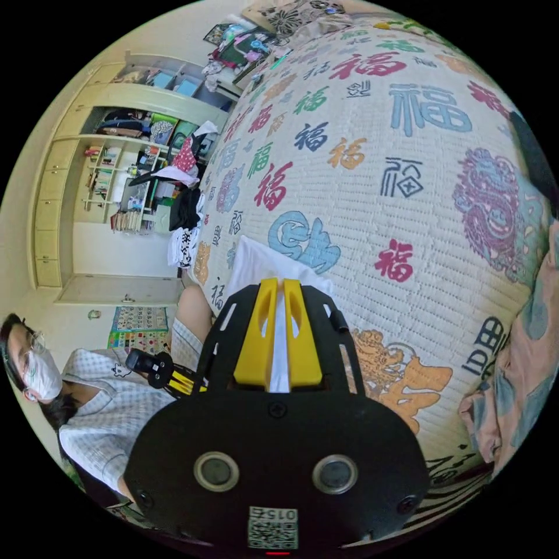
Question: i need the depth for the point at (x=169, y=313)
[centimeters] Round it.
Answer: approx. 195 centimeters

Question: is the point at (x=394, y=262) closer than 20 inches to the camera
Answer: yes

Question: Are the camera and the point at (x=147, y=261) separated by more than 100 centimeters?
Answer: yes

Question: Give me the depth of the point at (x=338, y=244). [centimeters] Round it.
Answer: approx. 22 centimeters

